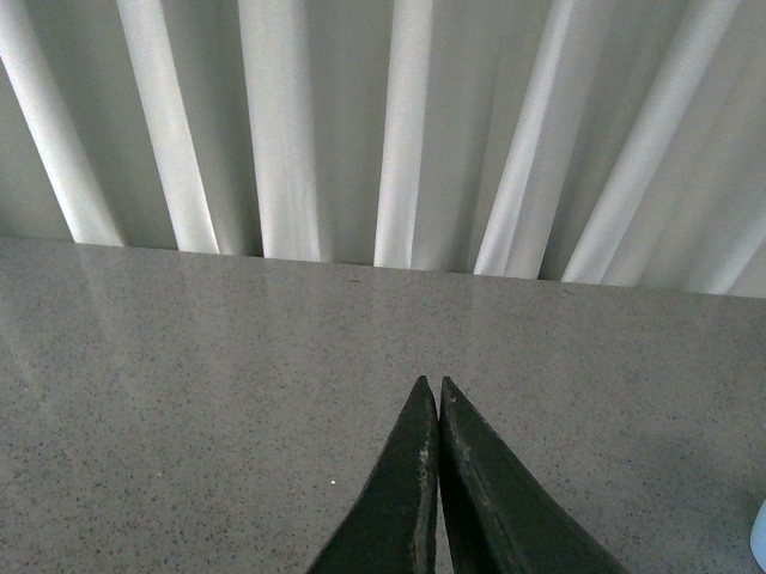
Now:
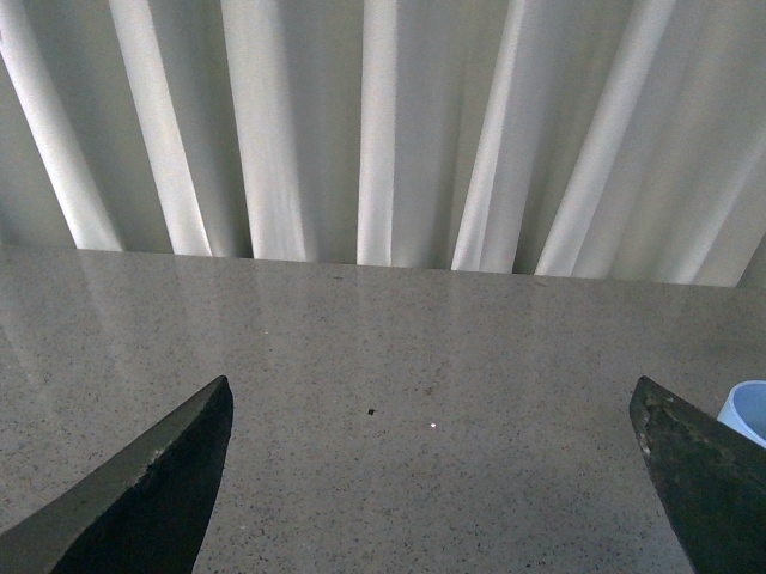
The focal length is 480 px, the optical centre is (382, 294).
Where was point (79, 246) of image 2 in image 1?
[77, 240]
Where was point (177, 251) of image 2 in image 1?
[182, 247]
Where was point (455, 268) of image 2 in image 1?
[478, 272]
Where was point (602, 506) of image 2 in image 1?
[654, 553]
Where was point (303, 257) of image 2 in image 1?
[317, 257]
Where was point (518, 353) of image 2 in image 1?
[551, 370]
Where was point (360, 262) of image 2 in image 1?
[378, 264]
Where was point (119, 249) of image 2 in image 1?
[119, 244]
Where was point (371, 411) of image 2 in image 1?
hidden
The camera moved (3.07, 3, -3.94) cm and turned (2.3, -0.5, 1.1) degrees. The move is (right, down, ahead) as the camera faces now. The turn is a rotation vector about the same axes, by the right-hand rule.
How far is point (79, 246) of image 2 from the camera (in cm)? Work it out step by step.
Same point in image 1: (77, 240)
Lens distortion: small
Without the rotation = (77, 240) rotated by (-2.3, 0.5, -1.1) degrees = (83, 265)
Disparity in y = 265 - 246 = 19 px
Pixels from centre = 265 - 294 = -29 px
Depth = (focal length · move down - pixels from centre · move ahead) / disparity = (480 · 3 - (-29) · (-3.94)) / 19 = (1440 - 114.26) / 19 = 1325.74 / 19 = 69.8 cm
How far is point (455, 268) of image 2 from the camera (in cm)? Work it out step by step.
Same point in image 1: (478, 272)
Lens distortion: small
Without the rotation = (478, 272) rotated by (-2.3, 0.5, -1.1) degrees = (482, 289)
Disparity in x = 482 - 455 = 27 px
Pixels from centre = 482 - 382 = 100 px
Depth = (focal length · move right - pixels from centre · move ahead) / disparity = (480 · 3.07 - 100 · (-3.94)) / 27 = (1473.6 - (-394)) / 27 = 1867.6 / 27 = 69.2 cm
